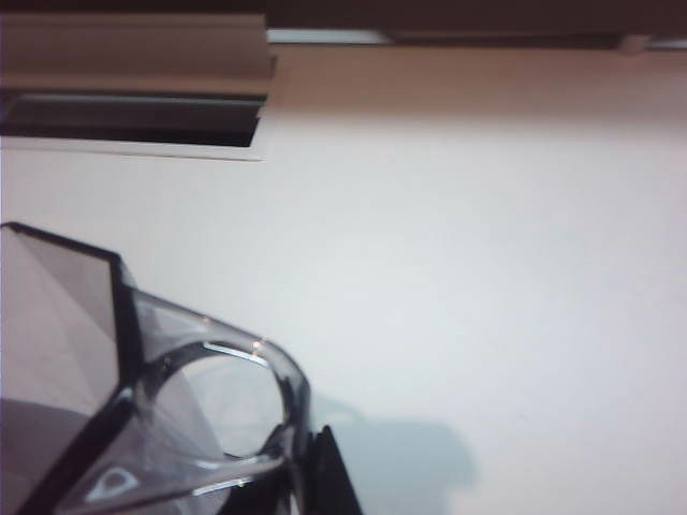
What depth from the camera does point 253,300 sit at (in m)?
0.321

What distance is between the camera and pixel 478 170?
0.370m

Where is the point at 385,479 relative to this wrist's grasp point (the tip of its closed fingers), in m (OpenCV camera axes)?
(0.028, 0.079, 0.160)

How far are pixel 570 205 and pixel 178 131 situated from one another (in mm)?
319

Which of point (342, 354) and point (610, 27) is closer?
point (342, 354)

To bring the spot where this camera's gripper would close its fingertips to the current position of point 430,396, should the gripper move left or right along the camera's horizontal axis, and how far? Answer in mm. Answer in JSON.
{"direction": "right", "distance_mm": 55}

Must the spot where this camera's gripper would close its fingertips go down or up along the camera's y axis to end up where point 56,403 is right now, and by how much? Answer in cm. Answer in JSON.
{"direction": "down", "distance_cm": 2.5}

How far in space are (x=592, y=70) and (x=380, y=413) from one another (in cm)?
34.7

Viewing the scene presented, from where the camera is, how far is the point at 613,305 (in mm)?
300

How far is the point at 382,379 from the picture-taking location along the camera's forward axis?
285 millimetres

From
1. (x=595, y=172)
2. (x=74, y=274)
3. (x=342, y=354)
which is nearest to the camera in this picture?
(x=74, y=274)

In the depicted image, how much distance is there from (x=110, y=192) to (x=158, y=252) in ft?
0.260

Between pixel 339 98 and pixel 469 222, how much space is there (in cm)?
17.1

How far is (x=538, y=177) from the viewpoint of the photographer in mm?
361

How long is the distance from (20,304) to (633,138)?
0.417 m

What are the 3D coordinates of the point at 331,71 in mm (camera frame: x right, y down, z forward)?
(-17, -170, 451)

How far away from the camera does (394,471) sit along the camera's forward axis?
0.844 ft

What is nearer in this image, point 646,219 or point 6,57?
point 646,219

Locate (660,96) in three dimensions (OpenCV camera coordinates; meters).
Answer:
(0.254, -0.131, 0.399)

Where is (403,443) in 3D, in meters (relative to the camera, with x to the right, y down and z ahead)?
(0.029, 0.101, 0.265)

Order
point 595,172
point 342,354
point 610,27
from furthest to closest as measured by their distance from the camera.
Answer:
point 610,27
point 595,172
point 342,354

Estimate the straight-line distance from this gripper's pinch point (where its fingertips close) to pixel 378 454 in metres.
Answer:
0.182

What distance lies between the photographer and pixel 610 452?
10.03 inches

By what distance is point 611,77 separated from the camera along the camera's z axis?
1.363 feet

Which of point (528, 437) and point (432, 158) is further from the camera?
point (432, 158)

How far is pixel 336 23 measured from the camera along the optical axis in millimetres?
438

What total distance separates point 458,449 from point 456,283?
10.2 cm
